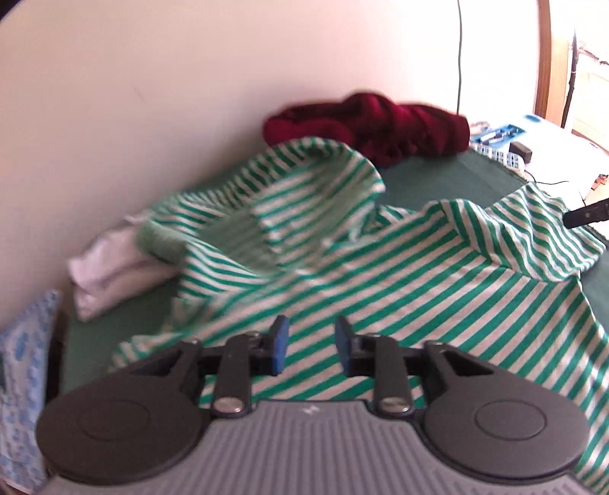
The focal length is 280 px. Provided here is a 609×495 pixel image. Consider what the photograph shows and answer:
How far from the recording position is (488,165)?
1.284 ft

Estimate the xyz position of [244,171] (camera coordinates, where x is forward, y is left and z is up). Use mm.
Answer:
(435, 111, 130)

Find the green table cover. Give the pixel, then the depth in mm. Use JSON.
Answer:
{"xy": [107, 331], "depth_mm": 306}

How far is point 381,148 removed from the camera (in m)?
0.42

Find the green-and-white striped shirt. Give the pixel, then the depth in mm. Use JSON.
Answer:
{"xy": [400, 289], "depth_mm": 269}

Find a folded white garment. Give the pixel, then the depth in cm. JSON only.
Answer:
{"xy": [110, 267], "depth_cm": 33.2}

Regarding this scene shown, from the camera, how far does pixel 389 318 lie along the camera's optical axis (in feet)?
0.82

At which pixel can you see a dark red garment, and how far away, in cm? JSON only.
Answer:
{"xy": [381, 126], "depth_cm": 39.7}

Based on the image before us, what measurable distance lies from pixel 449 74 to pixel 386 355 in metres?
0.85

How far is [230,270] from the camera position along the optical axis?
30.6cm

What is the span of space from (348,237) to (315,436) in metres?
0.28

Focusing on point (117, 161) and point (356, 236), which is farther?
point (117, 161)

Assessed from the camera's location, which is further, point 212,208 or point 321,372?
point 212,208

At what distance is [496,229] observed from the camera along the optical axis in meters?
0.27

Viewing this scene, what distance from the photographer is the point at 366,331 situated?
24.5 centimetres

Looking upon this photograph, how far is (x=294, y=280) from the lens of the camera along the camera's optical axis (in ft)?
0.98

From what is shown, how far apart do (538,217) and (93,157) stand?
749 mm

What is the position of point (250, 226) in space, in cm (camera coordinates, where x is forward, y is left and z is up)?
(33.8, 7.7, 3.1)

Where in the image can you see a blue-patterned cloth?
(23, 366)

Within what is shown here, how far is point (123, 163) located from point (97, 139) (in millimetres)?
79

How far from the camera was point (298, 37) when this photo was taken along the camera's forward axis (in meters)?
0.44

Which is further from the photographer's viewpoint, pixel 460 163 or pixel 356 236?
pixel 460 163
